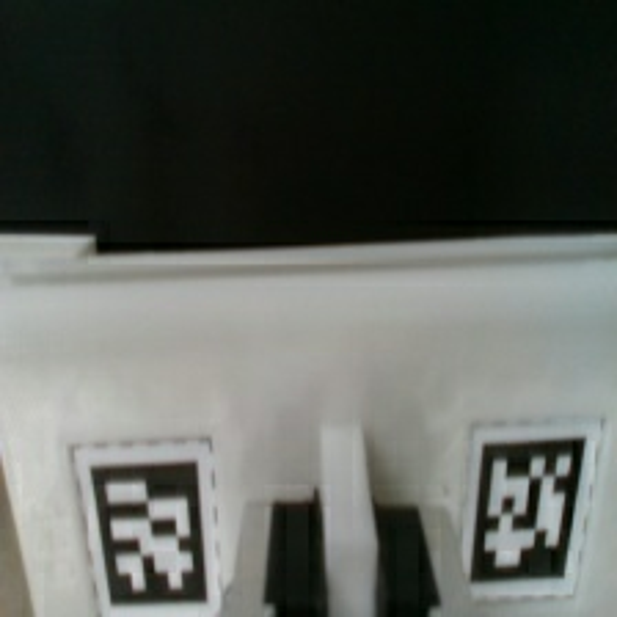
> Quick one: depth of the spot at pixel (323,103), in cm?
13.1 centimetres
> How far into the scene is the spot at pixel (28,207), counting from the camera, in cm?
14.0 centimetres
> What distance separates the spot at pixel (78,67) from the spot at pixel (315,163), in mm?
73 millimetres
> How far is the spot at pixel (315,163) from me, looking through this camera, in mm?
135 millimetres
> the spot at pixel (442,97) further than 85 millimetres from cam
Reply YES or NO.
YES
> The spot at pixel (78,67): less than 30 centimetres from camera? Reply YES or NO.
YES
